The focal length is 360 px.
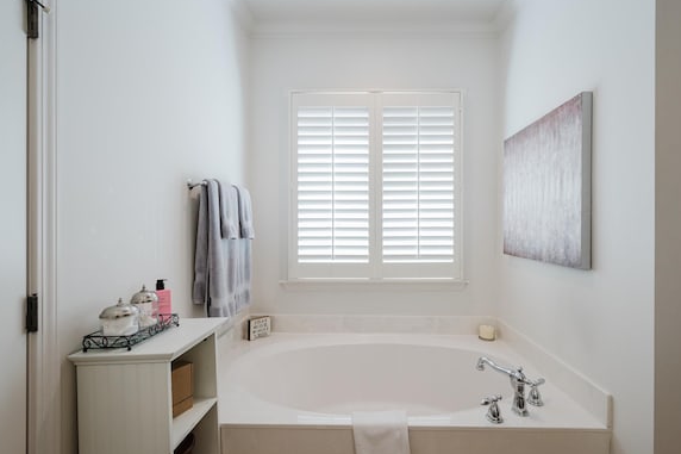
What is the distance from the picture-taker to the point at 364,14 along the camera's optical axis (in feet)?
7.72

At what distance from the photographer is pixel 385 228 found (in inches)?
97.1

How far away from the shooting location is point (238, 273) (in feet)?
6.72

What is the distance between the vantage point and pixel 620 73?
126 centimetres

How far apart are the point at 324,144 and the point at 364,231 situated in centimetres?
66

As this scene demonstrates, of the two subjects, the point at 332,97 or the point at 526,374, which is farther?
the point at 332,97

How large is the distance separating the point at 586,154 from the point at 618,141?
0.15m

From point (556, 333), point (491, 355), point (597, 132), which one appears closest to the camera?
point (597, 132)

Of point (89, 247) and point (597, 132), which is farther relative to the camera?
point (597, 132)

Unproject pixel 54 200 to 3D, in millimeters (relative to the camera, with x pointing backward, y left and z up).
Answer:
(-965, 738, 68)

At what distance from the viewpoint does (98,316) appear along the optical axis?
114 centimetres

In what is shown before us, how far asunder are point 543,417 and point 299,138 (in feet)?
6.80

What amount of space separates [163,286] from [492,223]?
2.05 m

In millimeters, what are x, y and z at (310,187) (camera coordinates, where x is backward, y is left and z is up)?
(-2498, 205, 271)

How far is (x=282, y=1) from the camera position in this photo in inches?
89.1

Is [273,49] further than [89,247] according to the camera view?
Yes

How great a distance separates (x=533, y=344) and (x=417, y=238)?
3.05 ft

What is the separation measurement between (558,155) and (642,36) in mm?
544

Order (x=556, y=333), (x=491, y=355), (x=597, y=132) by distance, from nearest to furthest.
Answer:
(x=597, y=132) < (x=556, y=333) < (x=491, y=355)

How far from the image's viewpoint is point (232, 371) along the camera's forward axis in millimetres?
1980

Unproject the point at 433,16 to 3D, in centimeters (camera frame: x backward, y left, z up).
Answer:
(-235, -62, 138)

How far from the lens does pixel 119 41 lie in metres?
1.23

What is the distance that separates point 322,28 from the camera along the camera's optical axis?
2467 mm
